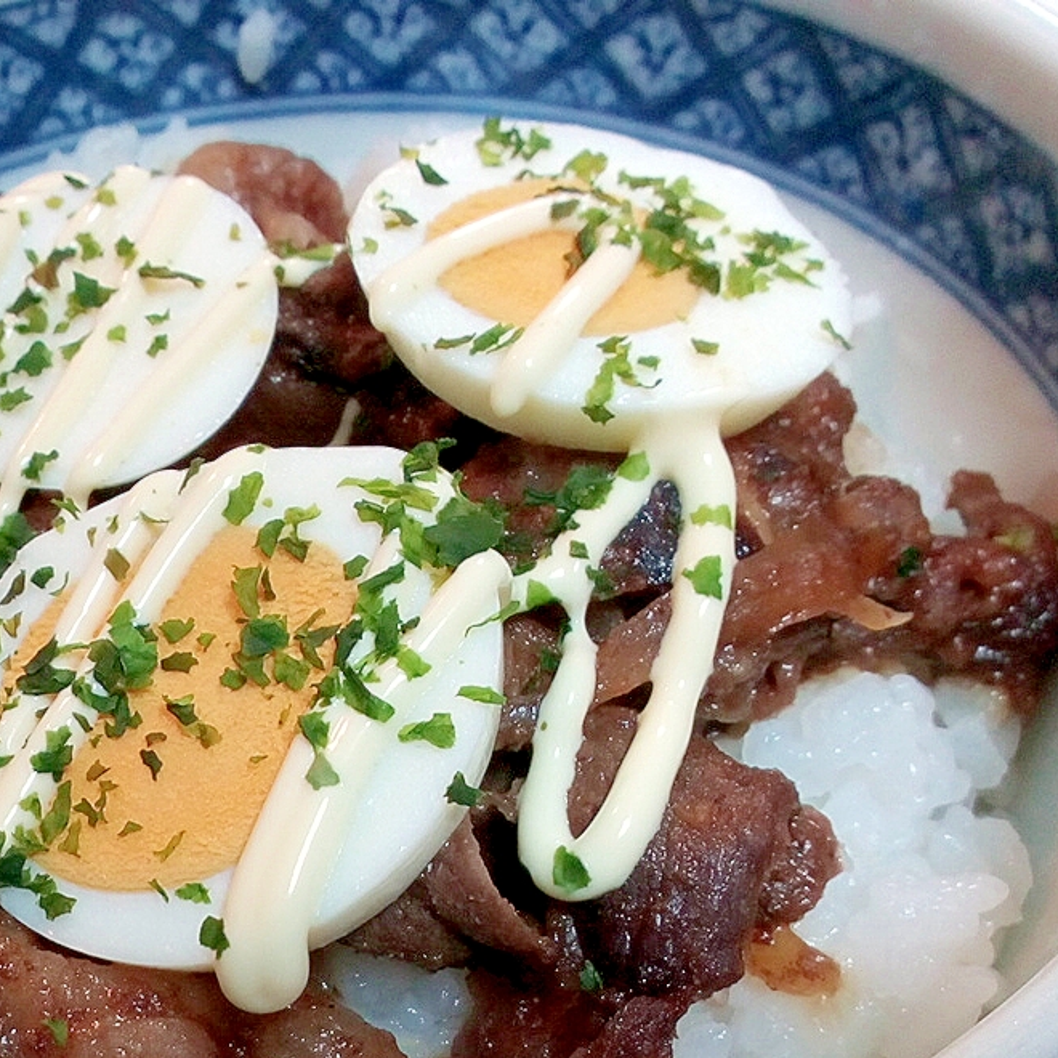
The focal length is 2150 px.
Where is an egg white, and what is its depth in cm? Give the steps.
Pixel: (391, 781)
Opposite edges: (210, 965), (260, 448)
Apparent span = sqrt((260 - 210)^2 + (965 - 448)^2) = 519 px
True span: about 3.9 cm
Depth = focal length * true span / apparent span = 2150 * 3.9 / 519 = 16.2 cm
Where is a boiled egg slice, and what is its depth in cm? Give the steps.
Pixel: (230, 710)
Opposite edges: (7, 908), (464, 505)
Apparent span = sqrt((464 - 7)^2 + (908 - 505)^2) = 609 px
True span: about 4.7 cm
Depth = focal length * true span / apparent span = 2150 * 4.7 / 609 = 16.6 cm
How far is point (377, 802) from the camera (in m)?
0.161
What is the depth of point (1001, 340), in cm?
19.8
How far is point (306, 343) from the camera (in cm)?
20.3
